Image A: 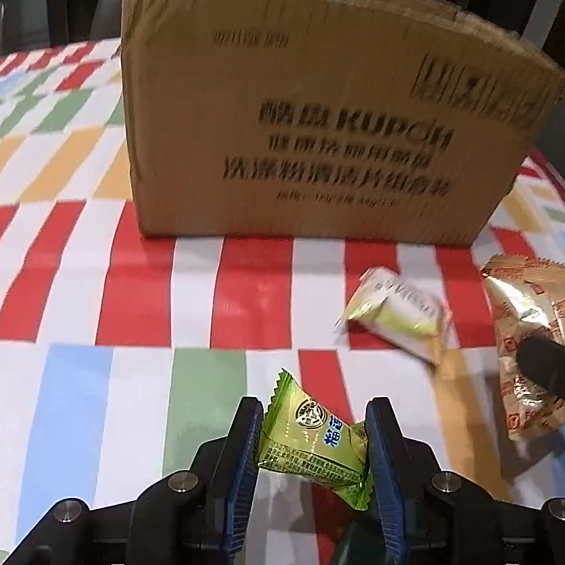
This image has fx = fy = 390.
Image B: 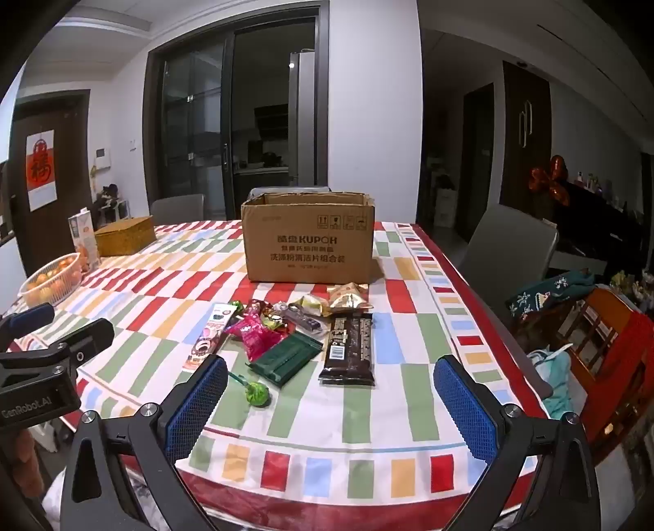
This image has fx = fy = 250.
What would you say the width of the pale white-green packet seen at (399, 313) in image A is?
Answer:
1.3 in
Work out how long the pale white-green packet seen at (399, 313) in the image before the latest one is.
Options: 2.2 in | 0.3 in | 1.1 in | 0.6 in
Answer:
2.2 in
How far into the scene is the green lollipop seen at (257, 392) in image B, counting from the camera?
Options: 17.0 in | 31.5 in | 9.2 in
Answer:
9.2 in
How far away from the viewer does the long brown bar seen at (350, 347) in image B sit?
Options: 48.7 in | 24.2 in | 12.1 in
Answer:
12.1 in
